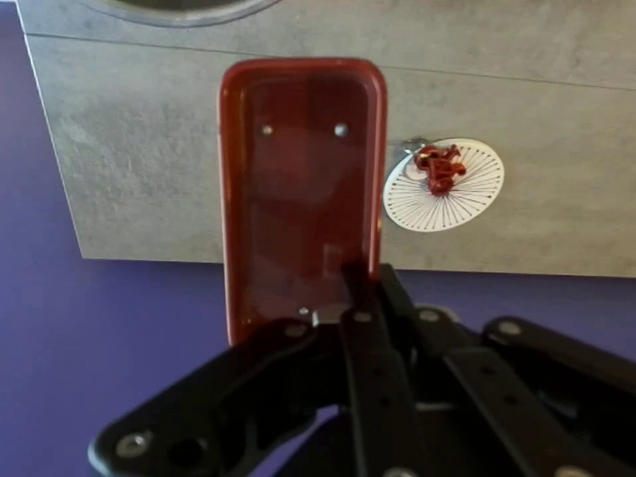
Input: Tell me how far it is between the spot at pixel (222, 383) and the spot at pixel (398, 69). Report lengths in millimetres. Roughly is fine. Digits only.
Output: 310
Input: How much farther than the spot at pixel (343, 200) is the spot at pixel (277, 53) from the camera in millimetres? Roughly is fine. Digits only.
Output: 175
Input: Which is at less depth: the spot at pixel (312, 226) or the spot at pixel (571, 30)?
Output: spot at pixel (312, 226)
